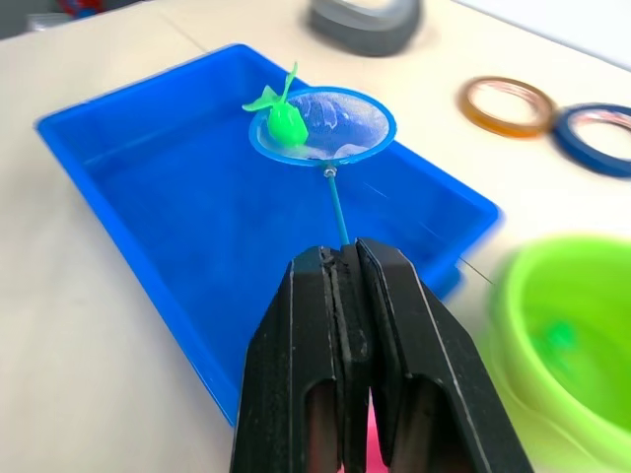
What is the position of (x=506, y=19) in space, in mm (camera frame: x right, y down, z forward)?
(304, -335, 604)

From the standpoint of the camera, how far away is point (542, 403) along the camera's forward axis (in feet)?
0.51

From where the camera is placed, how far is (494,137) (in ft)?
1.38

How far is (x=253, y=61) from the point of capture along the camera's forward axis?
0.38 metres

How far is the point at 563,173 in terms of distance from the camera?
1.253ft

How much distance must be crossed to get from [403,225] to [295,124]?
5.58 inches

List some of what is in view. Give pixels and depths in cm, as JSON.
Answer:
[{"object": "green fish", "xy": [285, 119], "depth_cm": 20.0}]

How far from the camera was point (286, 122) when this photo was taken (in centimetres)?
20.0

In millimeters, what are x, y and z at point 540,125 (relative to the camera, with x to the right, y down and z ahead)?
(250, -117, 422)

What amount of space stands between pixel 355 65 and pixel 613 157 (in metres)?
0.31

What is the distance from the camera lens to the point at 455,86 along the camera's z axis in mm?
482

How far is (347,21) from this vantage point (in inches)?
20.15

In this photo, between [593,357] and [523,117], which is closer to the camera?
[593,357]

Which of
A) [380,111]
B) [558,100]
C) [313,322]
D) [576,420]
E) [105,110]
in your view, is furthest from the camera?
[558,100]

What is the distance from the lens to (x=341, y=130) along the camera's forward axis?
20.2cm

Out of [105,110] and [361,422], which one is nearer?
[361,422]

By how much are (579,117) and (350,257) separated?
470 millimetres

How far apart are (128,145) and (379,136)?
25.3 cm
